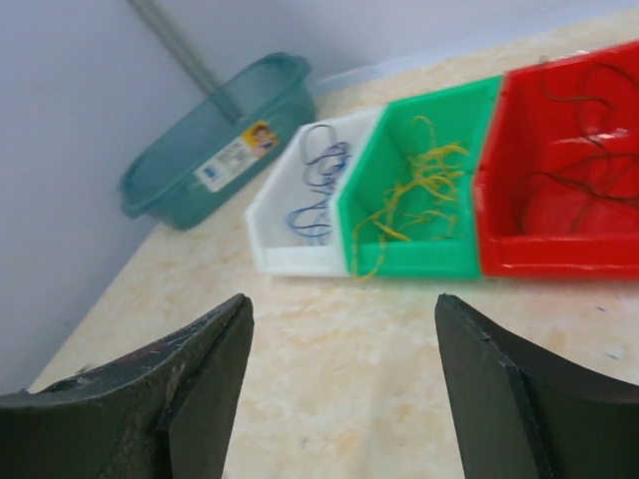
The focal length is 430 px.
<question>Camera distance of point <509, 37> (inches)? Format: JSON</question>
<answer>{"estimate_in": 21.8}</answer>
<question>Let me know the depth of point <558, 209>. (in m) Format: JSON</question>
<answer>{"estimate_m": 0.331}</answer>
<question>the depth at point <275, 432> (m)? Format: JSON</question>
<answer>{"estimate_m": 0.355}</answer>
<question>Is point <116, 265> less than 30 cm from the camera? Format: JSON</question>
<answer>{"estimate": false}</answer>
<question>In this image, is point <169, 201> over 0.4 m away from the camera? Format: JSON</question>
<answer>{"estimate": true}</answer>
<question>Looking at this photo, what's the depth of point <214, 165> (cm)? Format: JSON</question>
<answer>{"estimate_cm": 64.5}</answer>
